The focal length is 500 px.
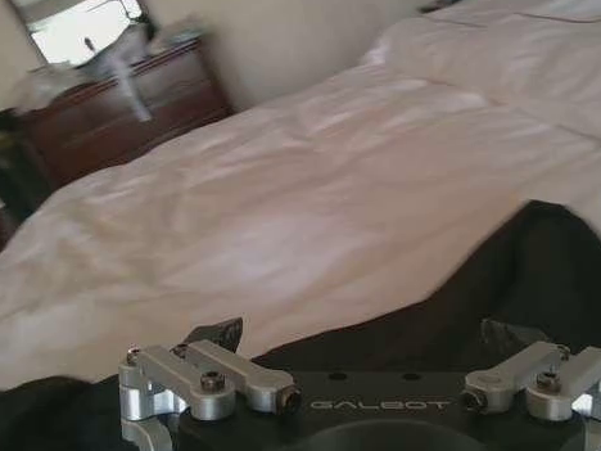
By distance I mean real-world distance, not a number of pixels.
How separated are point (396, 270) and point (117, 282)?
0.415 meters

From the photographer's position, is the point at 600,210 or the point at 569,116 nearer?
the point at 600,210

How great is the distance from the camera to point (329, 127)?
1.035 m

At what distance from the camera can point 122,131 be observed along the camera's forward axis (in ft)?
9.877

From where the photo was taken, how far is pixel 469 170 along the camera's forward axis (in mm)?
568

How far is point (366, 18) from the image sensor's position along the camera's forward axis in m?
3.429

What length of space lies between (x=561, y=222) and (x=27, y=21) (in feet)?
11.664

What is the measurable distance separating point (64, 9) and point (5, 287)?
2756 millimetres

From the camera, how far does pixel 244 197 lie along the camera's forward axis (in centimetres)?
81.7

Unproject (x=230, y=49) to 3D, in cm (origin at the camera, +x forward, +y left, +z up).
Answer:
(338.6, 46.5, 118.3)

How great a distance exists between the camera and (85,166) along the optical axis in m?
3.060

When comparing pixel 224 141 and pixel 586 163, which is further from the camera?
pixel 224 141

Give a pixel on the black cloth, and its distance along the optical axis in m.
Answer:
(548,274), 0.300 m

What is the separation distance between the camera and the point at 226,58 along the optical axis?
3404 mm

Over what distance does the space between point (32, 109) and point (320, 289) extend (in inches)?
116.18

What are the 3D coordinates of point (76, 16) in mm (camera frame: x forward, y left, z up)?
(3150, 1373, 1290)

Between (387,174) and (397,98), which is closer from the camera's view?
(387,174)

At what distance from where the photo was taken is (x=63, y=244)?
1.056 m
